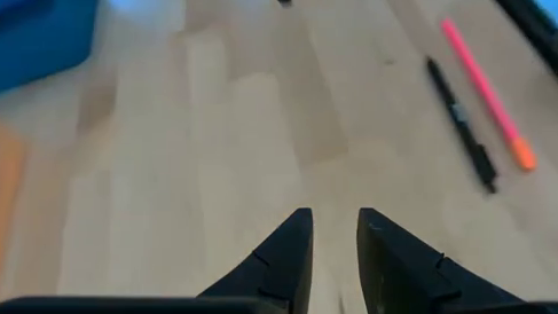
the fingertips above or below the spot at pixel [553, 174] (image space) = below
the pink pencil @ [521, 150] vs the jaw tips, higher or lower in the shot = higher
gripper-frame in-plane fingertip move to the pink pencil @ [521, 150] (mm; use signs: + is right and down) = 159, 32
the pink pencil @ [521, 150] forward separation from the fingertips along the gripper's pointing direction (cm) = 17.6
